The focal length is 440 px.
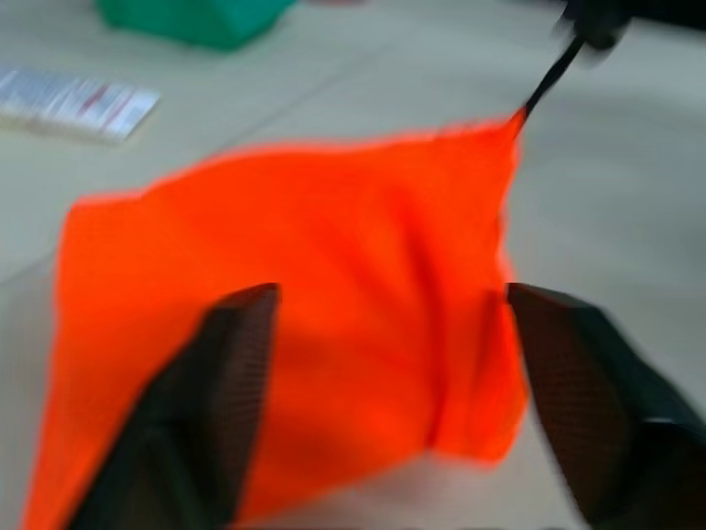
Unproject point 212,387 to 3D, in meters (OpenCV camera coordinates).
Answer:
(-0.020, 0.017, 0.062)

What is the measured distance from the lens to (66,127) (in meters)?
0.288

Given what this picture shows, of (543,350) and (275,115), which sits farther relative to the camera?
(275,115)

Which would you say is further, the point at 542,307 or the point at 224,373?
the point at 542,307

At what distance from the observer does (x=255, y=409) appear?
76 mm

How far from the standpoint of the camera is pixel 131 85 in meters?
0.345

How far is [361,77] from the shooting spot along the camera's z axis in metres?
0.385

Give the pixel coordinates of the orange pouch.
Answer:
(298,298)

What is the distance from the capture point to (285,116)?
1.062 feet

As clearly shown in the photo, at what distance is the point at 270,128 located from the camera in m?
0.310

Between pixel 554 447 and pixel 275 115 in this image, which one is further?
pixel 275 115

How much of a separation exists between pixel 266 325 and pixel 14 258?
0.593 feet

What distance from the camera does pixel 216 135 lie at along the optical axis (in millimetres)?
299

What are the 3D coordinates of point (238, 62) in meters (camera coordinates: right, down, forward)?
(-0.103, -0.185, 0.390)

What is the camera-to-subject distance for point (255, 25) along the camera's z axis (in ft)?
1.307

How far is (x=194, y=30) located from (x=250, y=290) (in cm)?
38.5

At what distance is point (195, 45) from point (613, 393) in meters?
0.445
